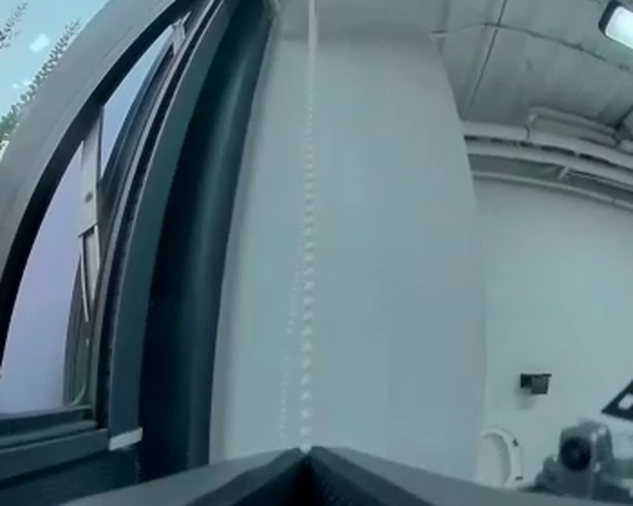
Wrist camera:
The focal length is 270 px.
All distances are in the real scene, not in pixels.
(1) Give an estimate of the distance between the spot at pixel (512, 107) and the spot at pixel (136, 196). Round it.
Solution: Approximately 93 inches
(2) checking depth order, the spot at pixel (96, 118) or the spot at pixel (384, 318) nearer the camera?
Solution: The spot at pixel (384, 318)
(3) I'm wondering how far the spot at pixel (279, 172) is from the spot at pixel (181, 431). Round it.
Solution: Approximately 10 inches
(4) what is distance between the spot at pixel (384, 318) and the spot at pixel (545, 293)
Round it.
Solution: Approximately 84 inches
